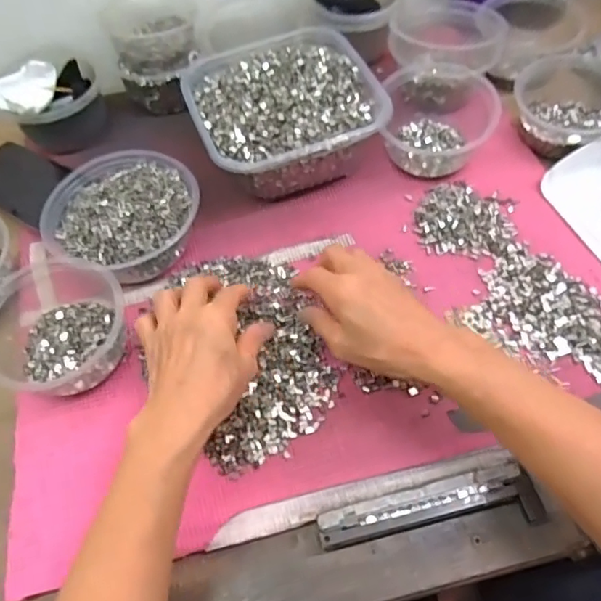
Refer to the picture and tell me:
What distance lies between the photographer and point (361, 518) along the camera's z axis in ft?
1.198

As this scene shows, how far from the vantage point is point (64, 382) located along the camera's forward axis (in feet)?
1.395

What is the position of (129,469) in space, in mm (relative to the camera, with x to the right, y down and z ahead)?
(-103, 102, 325)

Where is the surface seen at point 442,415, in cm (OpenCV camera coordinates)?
(10.9, 8.8, 41.2)

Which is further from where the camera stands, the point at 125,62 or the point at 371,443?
the point at 125,62

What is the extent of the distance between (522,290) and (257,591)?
0.317 metres

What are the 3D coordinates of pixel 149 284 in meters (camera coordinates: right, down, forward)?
(-0.139, -0.015, 0.496)

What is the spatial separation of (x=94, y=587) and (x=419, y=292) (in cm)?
32.8

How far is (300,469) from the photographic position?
405 mm

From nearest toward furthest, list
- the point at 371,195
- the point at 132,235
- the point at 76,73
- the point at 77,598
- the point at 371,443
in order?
the point at 77,598 < the point at 371,443 < the point at 132,235 < the point at 371,195 < the point at 76,73

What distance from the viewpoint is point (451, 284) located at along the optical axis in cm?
47.7

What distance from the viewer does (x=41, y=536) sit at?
384 mm

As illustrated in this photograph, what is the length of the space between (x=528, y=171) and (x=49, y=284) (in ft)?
1.566

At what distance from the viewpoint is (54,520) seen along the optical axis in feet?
1.280

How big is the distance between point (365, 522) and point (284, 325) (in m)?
0.171

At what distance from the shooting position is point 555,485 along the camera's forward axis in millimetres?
316

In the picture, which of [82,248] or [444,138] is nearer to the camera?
[82,248]

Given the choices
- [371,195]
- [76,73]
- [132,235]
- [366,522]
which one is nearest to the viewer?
[366,522]

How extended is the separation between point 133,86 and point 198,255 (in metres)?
0.229

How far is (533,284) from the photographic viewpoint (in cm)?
46.2

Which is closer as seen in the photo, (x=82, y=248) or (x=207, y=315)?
(x=207, y=315)

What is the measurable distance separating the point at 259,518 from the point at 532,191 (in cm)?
39.2

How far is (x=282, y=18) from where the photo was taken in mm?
621
